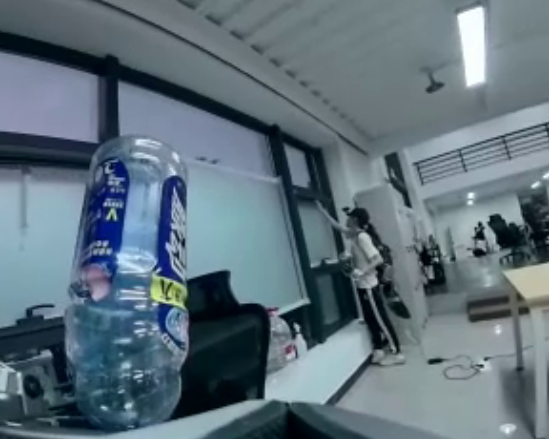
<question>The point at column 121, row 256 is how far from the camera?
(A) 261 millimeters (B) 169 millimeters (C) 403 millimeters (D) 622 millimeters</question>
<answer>B</answer>
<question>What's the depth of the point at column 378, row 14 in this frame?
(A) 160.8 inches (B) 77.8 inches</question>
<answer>B</answer>
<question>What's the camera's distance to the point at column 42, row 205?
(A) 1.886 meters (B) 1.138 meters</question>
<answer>B</answer>
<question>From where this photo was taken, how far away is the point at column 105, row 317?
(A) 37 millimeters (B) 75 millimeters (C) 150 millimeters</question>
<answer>C</answer>
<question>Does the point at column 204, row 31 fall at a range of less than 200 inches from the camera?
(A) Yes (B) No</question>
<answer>A</answer>
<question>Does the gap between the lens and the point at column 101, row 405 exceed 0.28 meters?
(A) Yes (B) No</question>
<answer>B</answer>
